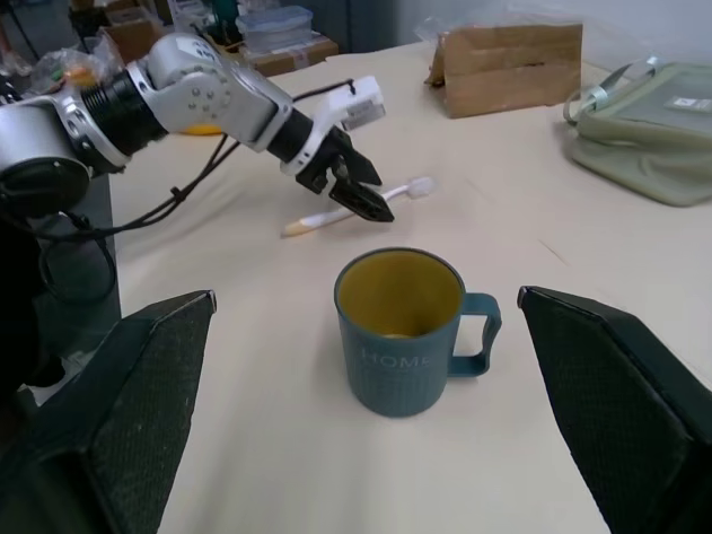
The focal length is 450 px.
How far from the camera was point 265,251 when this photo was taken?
0.443m

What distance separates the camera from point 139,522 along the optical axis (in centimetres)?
6.4

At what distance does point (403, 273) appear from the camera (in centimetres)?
29.8

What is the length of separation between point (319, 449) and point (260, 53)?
1.168 meters

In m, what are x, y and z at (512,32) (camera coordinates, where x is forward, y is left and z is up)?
(0.615, -0.219, 0.328)

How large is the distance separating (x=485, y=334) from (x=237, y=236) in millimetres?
283

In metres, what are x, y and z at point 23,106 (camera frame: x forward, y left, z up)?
(0.316, 0.243, 0.117)

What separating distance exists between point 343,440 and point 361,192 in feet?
0.747

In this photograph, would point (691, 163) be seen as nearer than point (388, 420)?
No

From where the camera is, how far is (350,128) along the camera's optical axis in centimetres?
40.5

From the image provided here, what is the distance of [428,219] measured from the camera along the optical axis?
468mm

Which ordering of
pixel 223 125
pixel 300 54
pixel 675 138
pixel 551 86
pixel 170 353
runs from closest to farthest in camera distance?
1. pixel 170 353
2. pixel 223 125
3. pixel 675 138
4. pixel 551 86
5. pixel 300 54

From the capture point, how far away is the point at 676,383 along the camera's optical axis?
63mm

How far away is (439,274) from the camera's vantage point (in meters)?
0.285

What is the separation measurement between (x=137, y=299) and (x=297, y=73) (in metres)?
0.573

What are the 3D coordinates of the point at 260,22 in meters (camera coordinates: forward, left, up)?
(1.162, 0.255, 0.650)

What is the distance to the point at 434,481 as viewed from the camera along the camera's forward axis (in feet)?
0.880

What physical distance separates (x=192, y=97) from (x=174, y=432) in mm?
317

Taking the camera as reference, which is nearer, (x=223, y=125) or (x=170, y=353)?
(x=170, y=353)

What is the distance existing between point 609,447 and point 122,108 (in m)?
0.367

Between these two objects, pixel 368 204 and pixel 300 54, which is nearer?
pixel 368 204

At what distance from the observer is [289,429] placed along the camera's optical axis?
29.9 centimetres

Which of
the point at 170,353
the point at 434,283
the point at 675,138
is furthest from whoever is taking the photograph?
the point at 675,138
